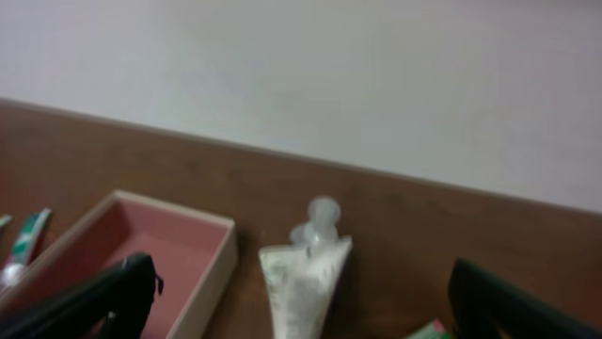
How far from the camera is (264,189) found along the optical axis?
1.962 feet

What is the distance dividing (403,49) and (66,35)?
2.244ft

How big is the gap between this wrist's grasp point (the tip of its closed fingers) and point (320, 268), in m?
0.172

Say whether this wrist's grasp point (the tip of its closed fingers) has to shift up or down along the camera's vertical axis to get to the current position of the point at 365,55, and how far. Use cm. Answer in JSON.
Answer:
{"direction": "up", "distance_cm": 22.8}

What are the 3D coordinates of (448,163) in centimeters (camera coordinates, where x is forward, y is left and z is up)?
(61.2, -30.2, 1.0)

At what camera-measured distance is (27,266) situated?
0.433 metres

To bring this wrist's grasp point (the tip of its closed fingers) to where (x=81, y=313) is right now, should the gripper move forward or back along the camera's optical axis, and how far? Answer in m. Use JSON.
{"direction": "back", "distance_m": 0.029}

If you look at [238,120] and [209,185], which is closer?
[209,185]

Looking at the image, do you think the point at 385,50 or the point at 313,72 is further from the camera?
the point at 313,72

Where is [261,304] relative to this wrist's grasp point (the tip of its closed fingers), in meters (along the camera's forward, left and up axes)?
(0.323, 0.049, -0.152)

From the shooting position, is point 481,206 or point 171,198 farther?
point 481,206

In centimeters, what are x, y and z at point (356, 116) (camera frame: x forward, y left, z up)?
(59.4, -11.4, 10.1)

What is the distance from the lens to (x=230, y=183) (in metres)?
0.606

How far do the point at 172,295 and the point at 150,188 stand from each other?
236 mm

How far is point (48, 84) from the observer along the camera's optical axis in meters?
0.735

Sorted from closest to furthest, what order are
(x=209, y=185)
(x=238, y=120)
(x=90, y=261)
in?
(x=90, y=261) → (x=209, y=185) → (x=238, y=120)

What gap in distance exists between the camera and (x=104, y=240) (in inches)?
17.03

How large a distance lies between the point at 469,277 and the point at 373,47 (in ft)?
1.619

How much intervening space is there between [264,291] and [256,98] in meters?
0.371

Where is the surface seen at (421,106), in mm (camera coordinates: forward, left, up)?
(553, -225, 111)

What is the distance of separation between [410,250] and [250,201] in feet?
0.959

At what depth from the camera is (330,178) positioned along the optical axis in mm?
637

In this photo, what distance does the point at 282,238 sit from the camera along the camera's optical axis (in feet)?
1.665

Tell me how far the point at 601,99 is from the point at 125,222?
0.769 metres

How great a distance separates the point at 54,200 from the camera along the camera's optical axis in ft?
1.771

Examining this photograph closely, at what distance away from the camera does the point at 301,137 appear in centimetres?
65.3

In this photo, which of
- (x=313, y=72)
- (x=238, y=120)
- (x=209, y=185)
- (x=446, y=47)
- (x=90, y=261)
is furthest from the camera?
(x=238, y=120)
